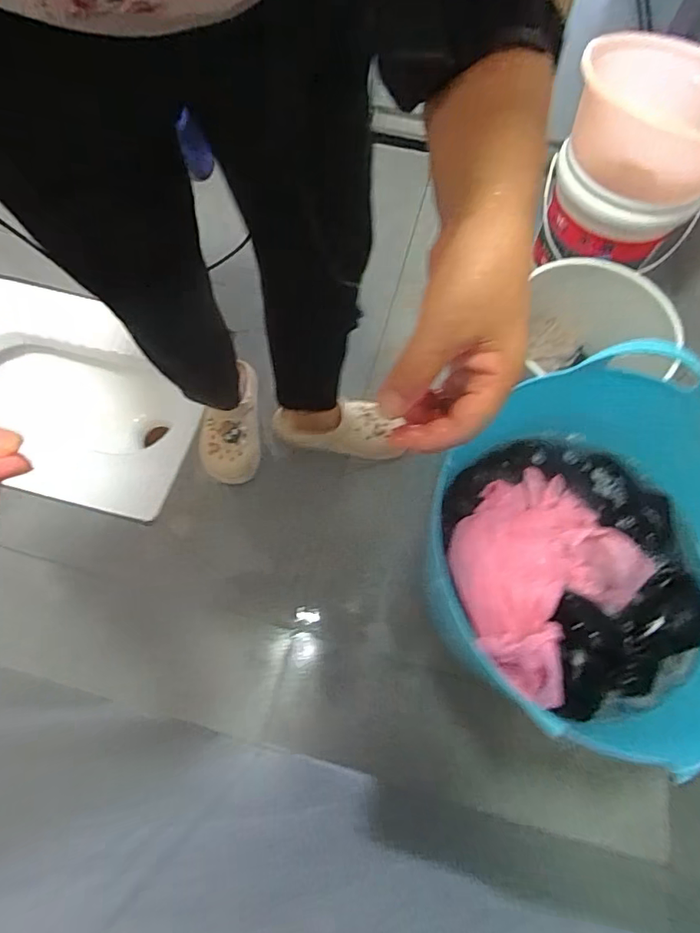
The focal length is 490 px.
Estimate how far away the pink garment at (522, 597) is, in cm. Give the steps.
Endpoints: (624, 534), (508, 682)
True size ~ 23.7 cm
Apparent size = sqrt((624 - 508)**2 + (682 - 534)**2) = 188 px
Depth = focal length * true size / apparent size = 490 * 23.7 / 188 = 61.8 cm
